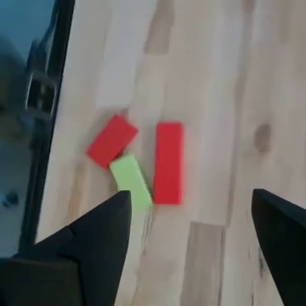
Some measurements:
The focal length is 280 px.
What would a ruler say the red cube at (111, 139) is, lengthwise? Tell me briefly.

I'd say 6.3 centimetres.

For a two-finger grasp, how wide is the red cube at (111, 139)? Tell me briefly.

It measures about 3.6 centimetres.

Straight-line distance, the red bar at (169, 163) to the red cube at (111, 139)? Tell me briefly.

approx 7.4 centimetres

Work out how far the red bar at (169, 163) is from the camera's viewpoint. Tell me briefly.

The depth is 30.8 centimetres.

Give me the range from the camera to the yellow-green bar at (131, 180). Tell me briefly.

The yellow-green bar at (131, 180) sits about 31.4 centimetres away.

